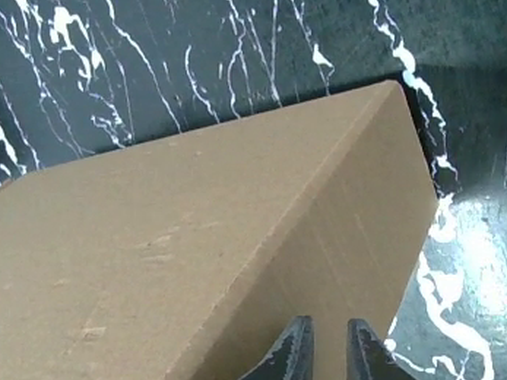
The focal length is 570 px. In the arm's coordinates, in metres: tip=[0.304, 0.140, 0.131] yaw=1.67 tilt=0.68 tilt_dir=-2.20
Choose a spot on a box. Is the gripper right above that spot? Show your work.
Box: pixel (119, 282)
Where the gripper would land: (476, 192)
Error right in the image ≈ -0.056 m
Error up in the image ≈ 0.007 m (measured in the arm's xy plane; from this camera angle, the point appears below the landing spot)
Image right, in the arm's axes = (cos(yaw), sin(yaw)) = (cos(1.67), sin(1.67)) = (-0.099, 0.995)
Image up, in the arm's axes = (-sin(yaw), cos(yaw)) = (-0.995, -0.099)
Move = error right · image right + error up · image up = -0.056 · (-0.099, 0.995) + 0.007 · (-0.995, -0.099) = (-0.001, -0.056) m
Target = tip + move = (0.304, 0.140) + (-0.001, -0.056) = (0.303, 0.084) m
Length of the move = √((-0.001)² + (-0.056)²) = 0.056 m
Lined up (within 0.02 m)? 0.056 ≥ 0.02, so no
